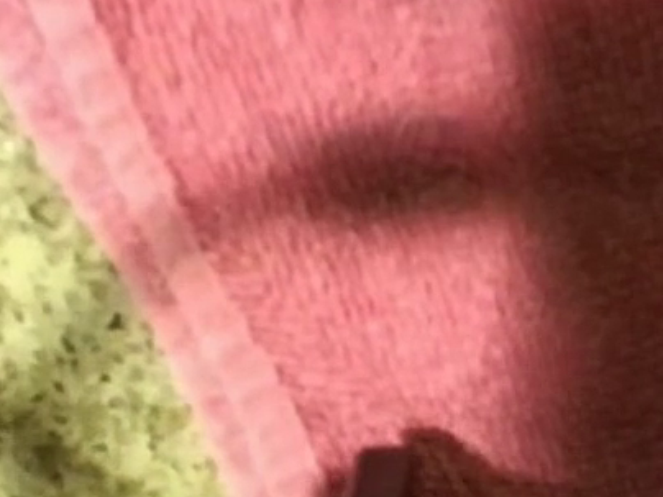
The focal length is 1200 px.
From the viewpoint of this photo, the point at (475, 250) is 7in away.
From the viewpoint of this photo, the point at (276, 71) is 7in away.
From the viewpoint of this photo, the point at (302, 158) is 7in away.
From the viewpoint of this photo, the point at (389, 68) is 6in away.
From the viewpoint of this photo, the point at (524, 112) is 6in away.
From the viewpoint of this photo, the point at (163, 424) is 7in away.
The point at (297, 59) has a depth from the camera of 7in.
